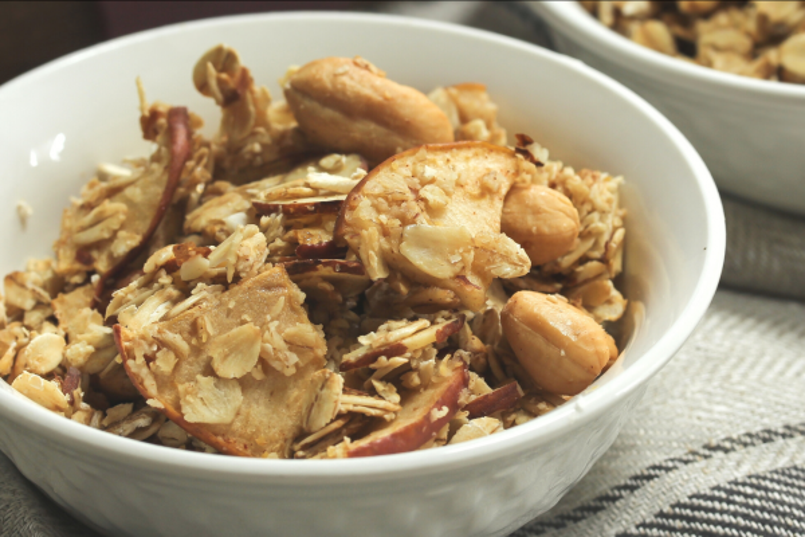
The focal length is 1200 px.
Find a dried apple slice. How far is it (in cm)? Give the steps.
Pixel: (231, 367)
Edge pixels: (129, 375), (322, 359)
Size in the image = sqrt((322 - 129)^2 + (375 - 359)^2) = 194 px
Actual size ≈ 2.1 cm
Depth = focal length * actual size / size in the image = 1200 * 2.1 / 194 = 13.0 cm
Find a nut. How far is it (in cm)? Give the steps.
Pixel: (362, 109)
Edge pixels: (285, 87), (452, 136)
Size in the image = sqrt((452 - 285)^2 + (136 - 87)^2) = 174 px
Actual size ≈ 2.2 cm
Depth = focal length * actual size / size in the image = 1200 * 2.2 / 174 = 15.2 cm
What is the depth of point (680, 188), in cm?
15.2
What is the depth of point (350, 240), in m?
0.133
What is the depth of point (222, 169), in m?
0.163
